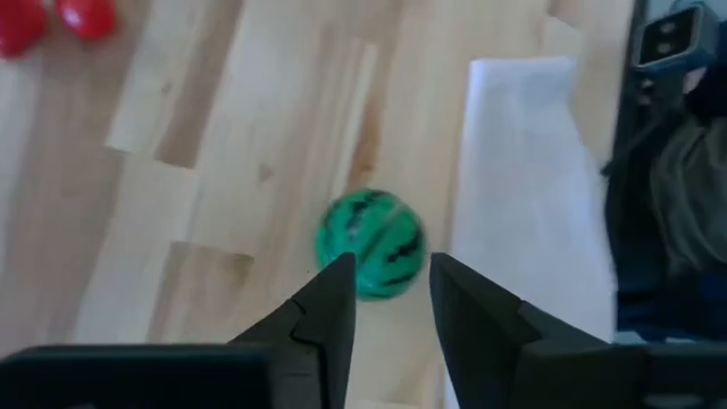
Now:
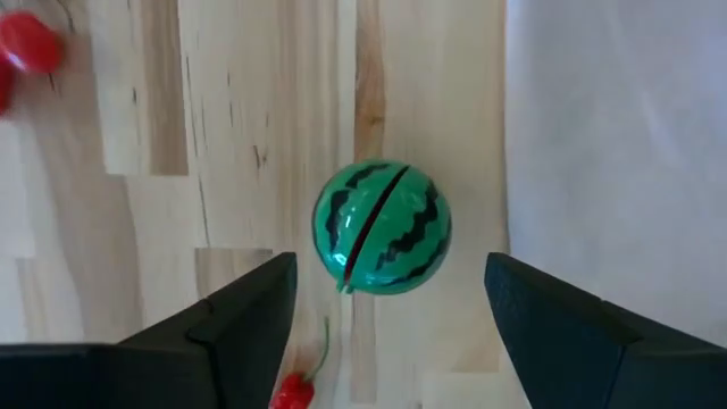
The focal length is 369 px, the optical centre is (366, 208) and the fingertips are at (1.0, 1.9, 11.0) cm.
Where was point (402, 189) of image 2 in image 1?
[404, 210]
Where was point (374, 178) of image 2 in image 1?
[384, 199]
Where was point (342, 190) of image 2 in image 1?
[360, 201]
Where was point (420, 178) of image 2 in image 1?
[411, 209]
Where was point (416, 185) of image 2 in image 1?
[411, 211]
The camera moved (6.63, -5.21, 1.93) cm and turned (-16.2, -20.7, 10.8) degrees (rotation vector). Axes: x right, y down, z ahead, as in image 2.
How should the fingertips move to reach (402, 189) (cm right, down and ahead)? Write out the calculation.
Same point in image 1: (404, 210)
Lens distortion: small
Without the rotation = (404, 210) rotated by (16.2, 20.7, -10.8) degrees = (545, 74)
Shift in x = 545 − 402 = 143 px
Pixels from centre = 545 − 366 = 179 px
Depth = (focal length × move right − pixels from centre × move ahead) / shift = (369 × 6.63 − 179 × 1.93) / 143 = (2446.47 − 345.47) / 143 = 2101 / 143 = 14.7 cm
Right of the camera = (x − centre x) × depth / focal length = (402 − 366) × 14.7 / 369 = 1.4 cm
Down from the camera = (y − centre y) × depth / focal length = (189 − 208) × 14.7 / 369 = -0.8 cm
From the fingertips = (right, down, depth) − fingertips = (1.4, -0.8, 14.7) − (1.0, 1.9, 11.0) = (0.4, -2.7, 3.7) cm
Between the fingers? no
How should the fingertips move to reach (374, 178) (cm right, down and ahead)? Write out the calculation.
Same point in image 1: (384, 199)
Lens distortion: small
Without the rotation = (384, 199) rotated by (16.2, 20.7, -10.8) degrees = (518, 67)
Shift in x = 518 − 374 = 144 px
Pixels from centre = 518 − 366 = 152 px
Depth = (focal length × move right − pixels from centre × move ahead) / shift = (369 × 6.63 − 152 × 1.93) / 144 = (2446.47 − 293.36) / 144 = 2153.11 / 144 = 15.0 cm
Right of the camera = (x − centre x) × depth / focal length = (374 − 366) × 15.0 / 369 = 0.3 cm
Down from the camera = (y − centre y) × depth / focal length = (178 − 208) × 15.0 / 369 = -1.2 cm
From the fingertips = (right, down, depth) − fingertips = (0.3, -1.2, 15.0) − (1.0, 1.9, 11.0) = (-0.7, -3.1, 4.0) cm
Between the fingers? no
